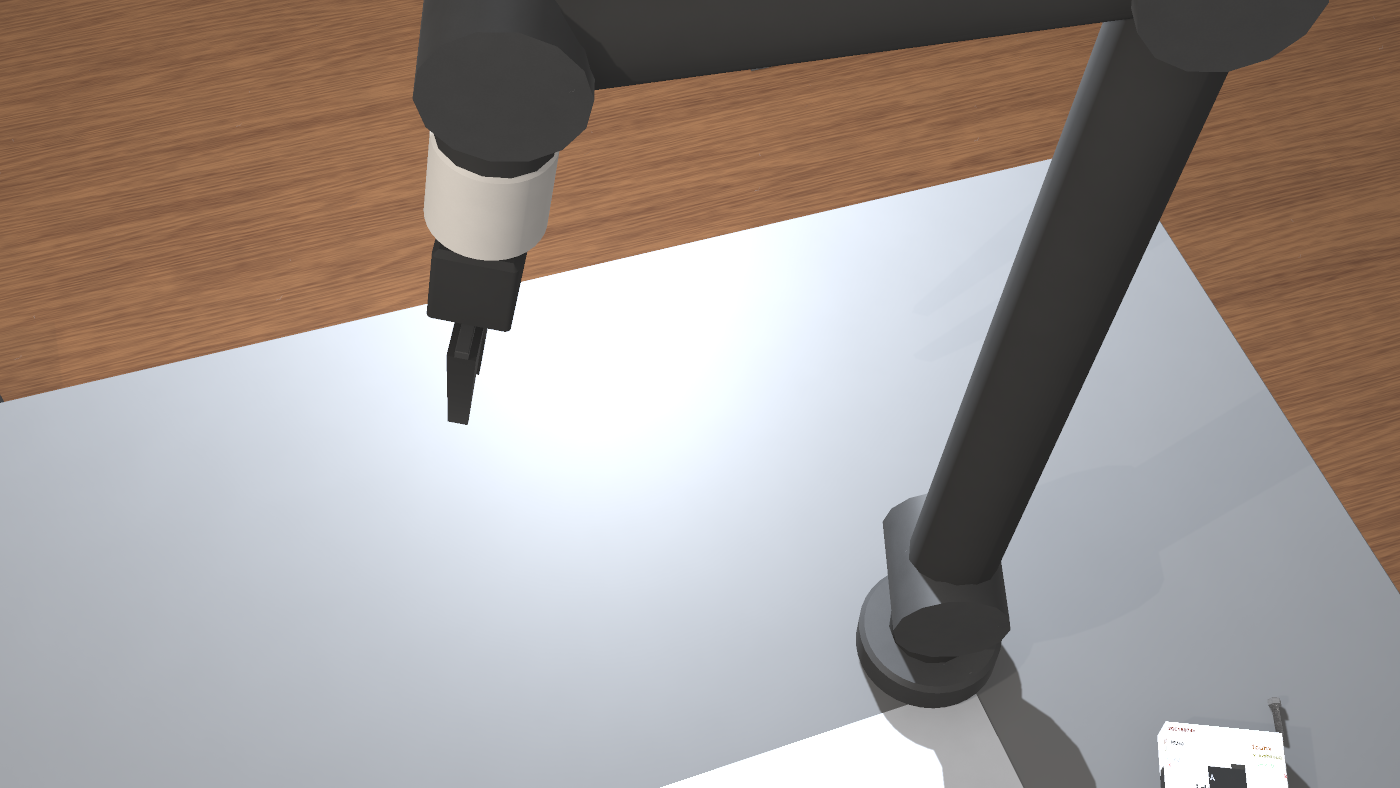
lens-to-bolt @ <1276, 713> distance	53.1 inches.
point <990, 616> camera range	49.0 inches.
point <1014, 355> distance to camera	40.4 inches.
